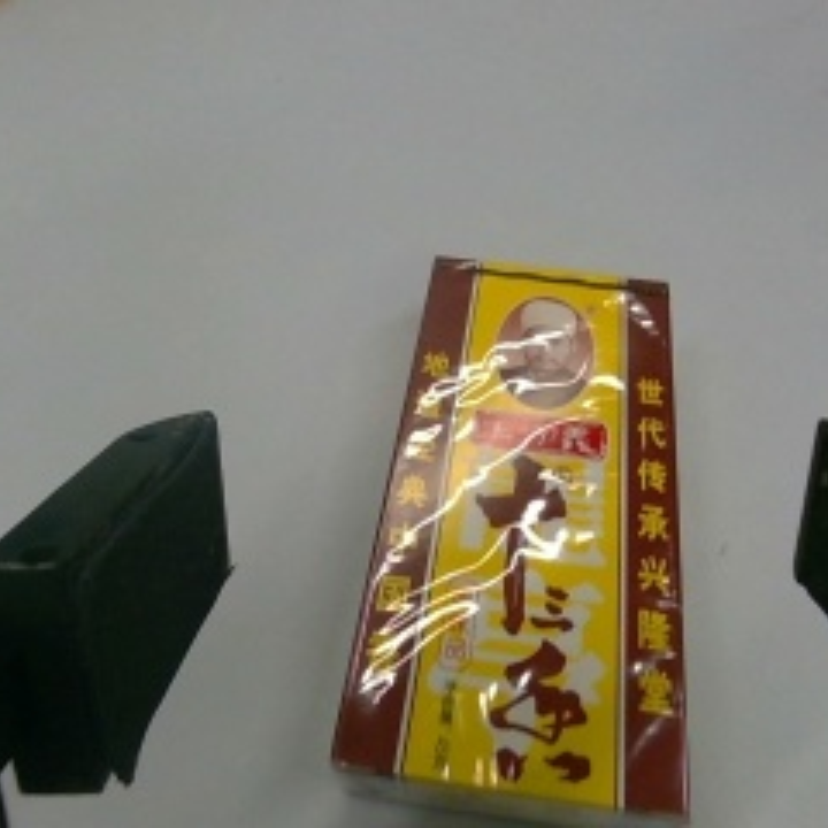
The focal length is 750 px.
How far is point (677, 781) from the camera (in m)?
0.120
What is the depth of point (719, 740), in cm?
14.6
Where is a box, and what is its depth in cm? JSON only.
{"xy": [533, 533], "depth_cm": 14.5}
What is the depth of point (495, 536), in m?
0.144
